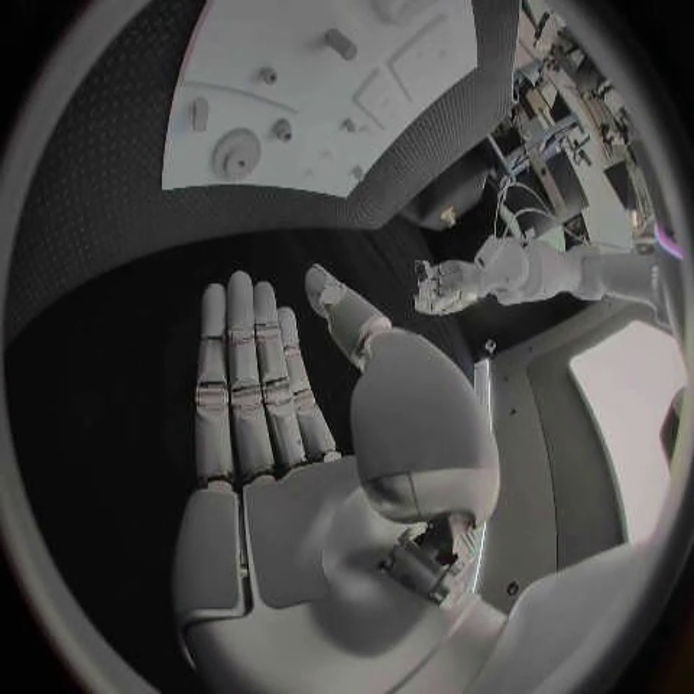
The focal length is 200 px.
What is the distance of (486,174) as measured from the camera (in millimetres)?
936

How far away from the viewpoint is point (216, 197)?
21.1 centimetres

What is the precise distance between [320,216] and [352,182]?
4.11 inches

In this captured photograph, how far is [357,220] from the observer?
1.972 feet

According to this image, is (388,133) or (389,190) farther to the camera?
(389,190)

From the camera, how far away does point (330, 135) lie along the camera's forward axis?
0.772ft

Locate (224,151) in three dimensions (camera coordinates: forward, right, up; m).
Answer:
(0.160, -0.139, 0.186)

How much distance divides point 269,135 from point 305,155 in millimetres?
80

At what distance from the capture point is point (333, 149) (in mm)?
268

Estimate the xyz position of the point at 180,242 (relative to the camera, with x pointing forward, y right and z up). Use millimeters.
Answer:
(220, -248, 128)

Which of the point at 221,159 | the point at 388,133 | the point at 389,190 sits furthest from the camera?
the point at 389,190

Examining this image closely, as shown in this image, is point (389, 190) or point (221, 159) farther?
point (389, 190)

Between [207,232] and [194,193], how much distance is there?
0.077m

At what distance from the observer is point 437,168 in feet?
1.727

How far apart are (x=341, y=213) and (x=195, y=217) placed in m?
0.386

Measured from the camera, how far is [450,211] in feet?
4.636

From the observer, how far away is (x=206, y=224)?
0.776 ft
